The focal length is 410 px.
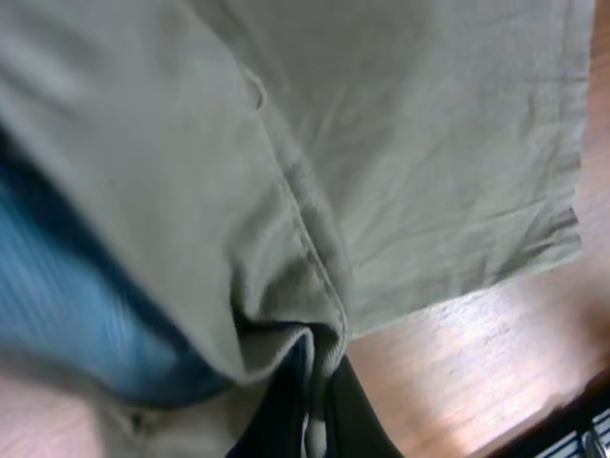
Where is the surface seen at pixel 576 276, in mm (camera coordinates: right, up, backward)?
(244, -43, -360)

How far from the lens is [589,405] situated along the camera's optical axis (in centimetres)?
41.3

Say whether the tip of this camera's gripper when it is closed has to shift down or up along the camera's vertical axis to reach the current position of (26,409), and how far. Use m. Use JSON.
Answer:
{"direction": "down", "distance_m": 0.074}

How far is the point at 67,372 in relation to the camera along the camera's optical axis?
249mm

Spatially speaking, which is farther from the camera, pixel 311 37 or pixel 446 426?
pixel 446 426

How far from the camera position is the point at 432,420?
1.164 ft

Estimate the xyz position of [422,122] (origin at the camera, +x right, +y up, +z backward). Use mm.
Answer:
(79, 71, -275)

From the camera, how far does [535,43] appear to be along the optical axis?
284mm

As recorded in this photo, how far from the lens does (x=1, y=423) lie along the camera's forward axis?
9.78 inches

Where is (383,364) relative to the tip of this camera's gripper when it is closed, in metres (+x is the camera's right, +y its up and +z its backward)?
(0.059, -0.072, -0.226)

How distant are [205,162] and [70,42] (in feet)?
0.279

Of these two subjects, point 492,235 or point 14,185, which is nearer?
point 14,185

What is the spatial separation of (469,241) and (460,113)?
97mm

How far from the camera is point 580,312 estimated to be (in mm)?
375

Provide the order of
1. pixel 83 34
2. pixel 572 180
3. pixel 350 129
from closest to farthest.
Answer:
pixel 83 34 → pixel 350 129 → pixel 572 180

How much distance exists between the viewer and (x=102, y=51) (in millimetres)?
207

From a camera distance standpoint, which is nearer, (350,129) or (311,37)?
(311,37)

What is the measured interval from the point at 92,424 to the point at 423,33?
326 millimetres

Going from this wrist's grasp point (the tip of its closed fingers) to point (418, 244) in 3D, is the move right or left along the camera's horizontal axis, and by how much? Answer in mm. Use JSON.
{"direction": "right", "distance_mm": 81}

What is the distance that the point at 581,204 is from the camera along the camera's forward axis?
1.108 feet

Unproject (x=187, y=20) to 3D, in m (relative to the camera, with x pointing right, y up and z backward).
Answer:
(-0.061, 0.109, -0.217)

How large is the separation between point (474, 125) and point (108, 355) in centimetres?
28.2

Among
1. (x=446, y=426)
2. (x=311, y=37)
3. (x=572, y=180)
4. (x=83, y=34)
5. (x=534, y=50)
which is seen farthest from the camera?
(x=446, y=426)

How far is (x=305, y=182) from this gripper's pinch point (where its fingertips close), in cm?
17.8

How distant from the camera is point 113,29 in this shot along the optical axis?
0.677ft

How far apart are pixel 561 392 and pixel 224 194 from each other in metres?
0.386

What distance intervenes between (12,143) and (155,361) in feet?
0.471
